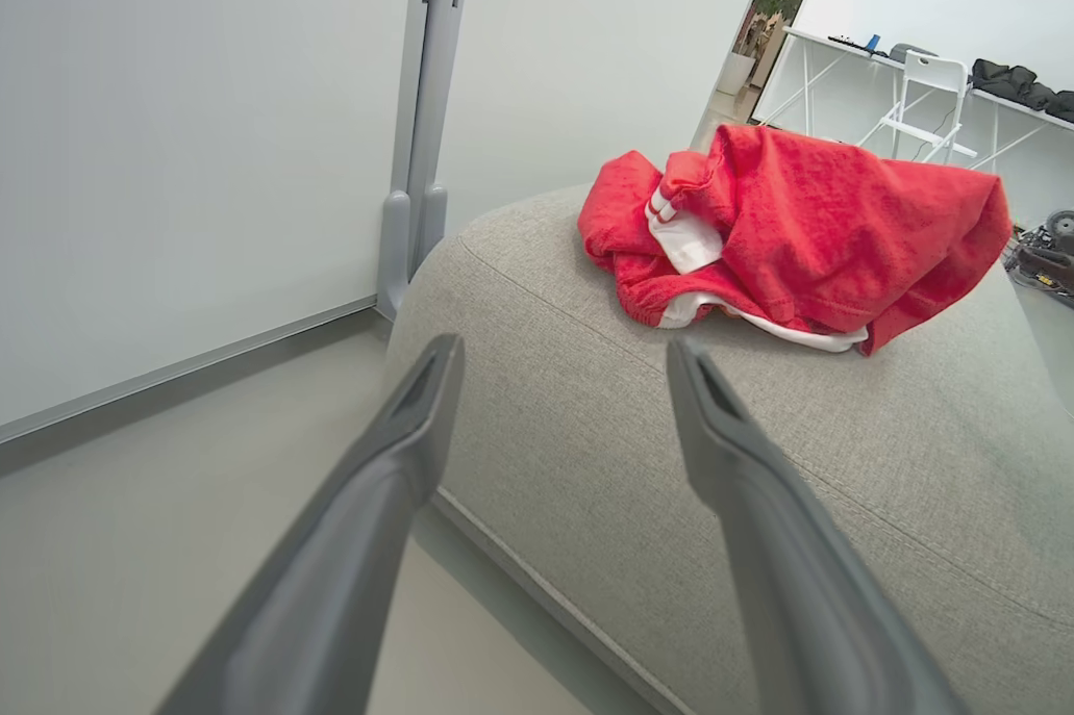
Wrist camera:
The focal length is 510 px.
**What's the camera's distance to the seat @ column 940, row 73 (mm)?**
~2126 millimeters

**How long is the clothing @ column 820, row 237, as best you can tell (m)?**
~0.267 meters

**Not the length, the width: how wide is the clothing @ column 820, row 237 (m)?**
~0.129 meters

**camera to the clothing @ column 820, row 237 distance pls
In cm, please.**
~31.9 centimeters

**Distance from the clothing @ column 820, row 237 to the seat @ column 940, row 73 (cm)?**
~256.6 centimeters

